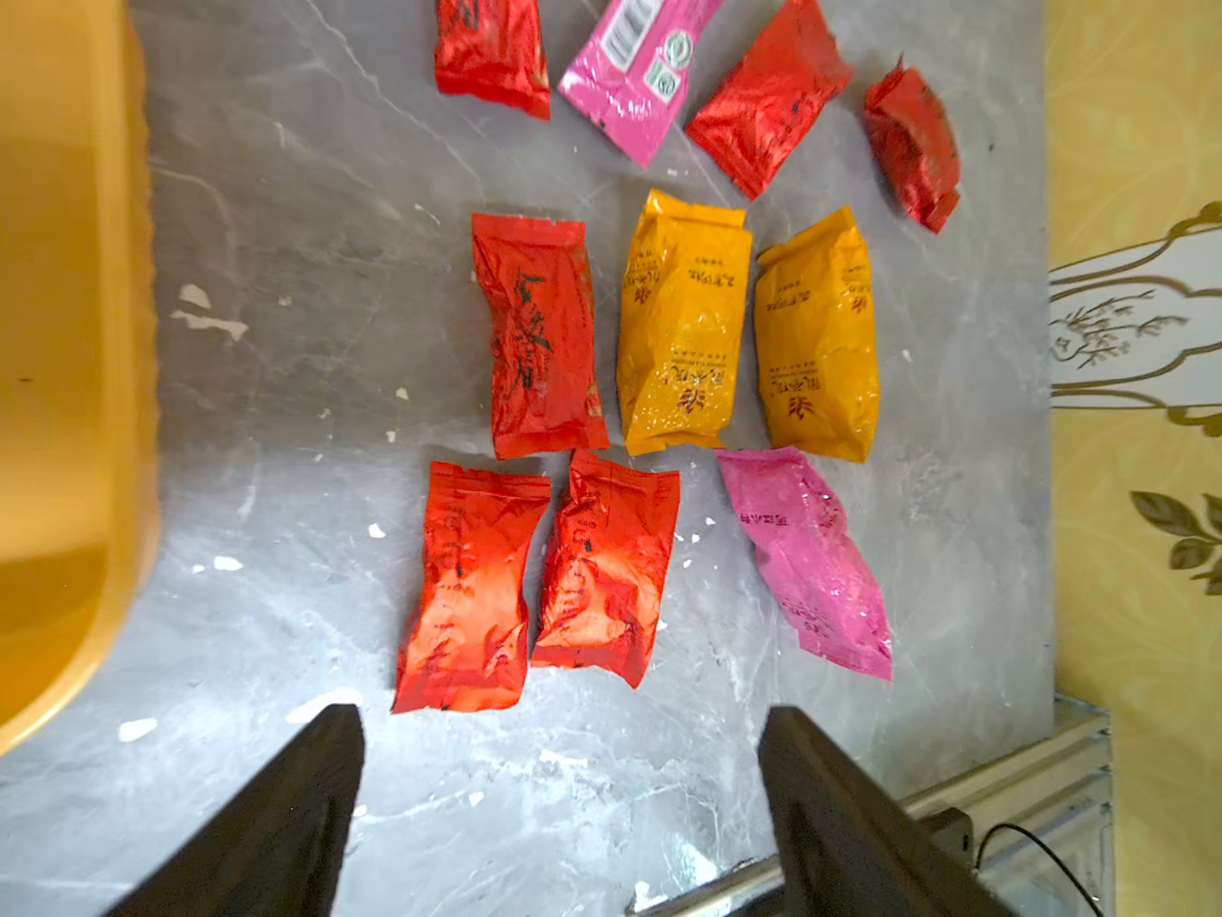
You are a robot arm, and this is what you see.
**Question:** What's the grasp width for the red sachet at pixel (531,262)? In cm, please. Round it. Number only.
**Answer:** 4

